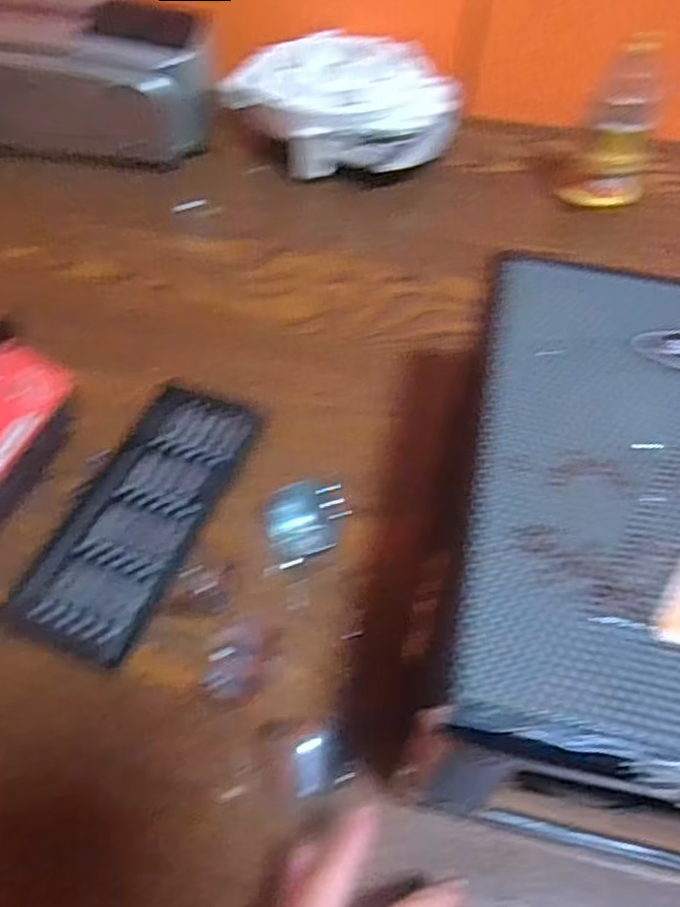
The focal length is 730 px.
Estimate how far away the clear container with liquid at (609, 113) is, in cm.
52.9
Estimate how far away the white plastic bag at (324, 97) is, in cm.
57.4
